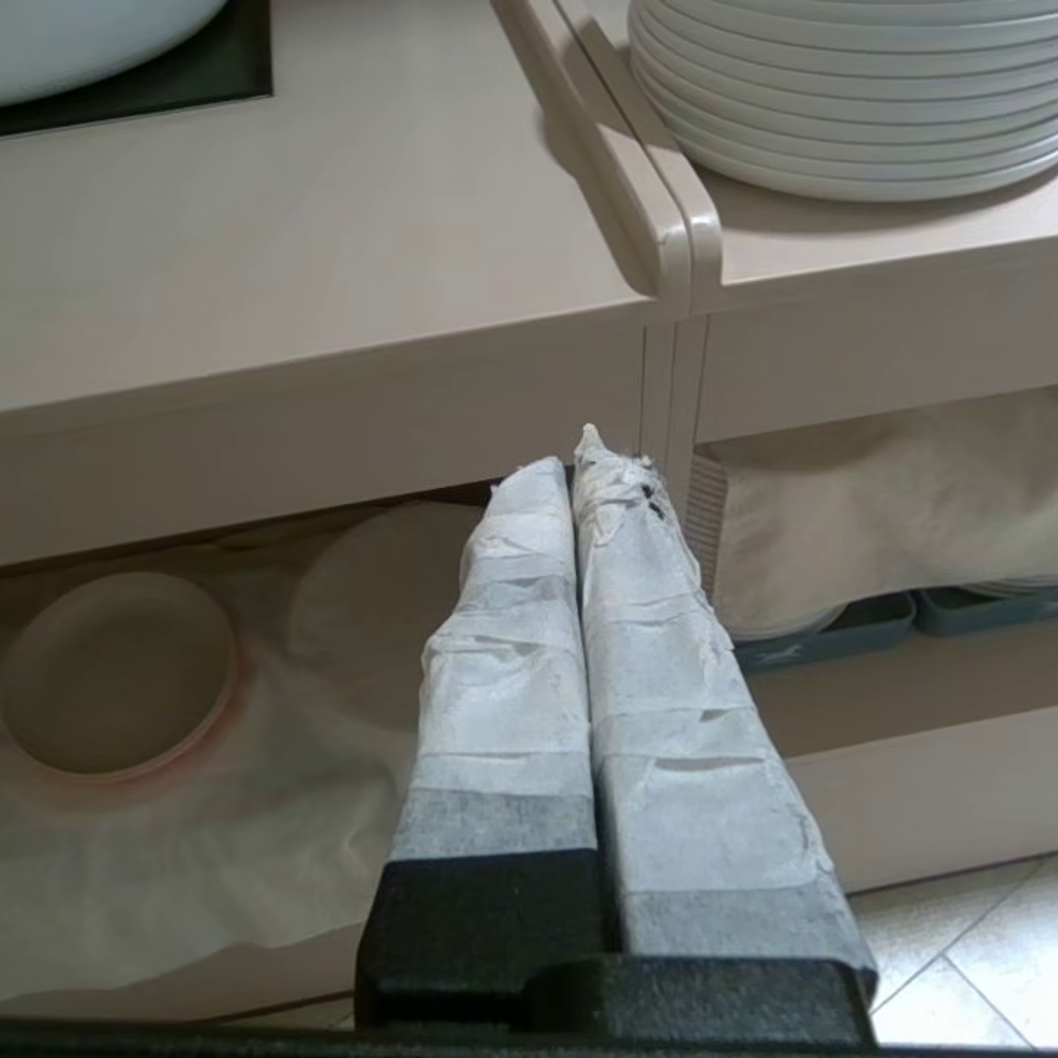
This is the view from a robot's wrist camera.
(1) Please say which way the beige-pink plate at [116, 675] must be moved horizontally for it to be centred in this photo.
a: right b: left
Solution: a
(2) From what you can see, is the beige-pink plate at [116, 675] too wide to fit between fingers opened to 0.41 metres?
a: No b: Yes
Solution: a
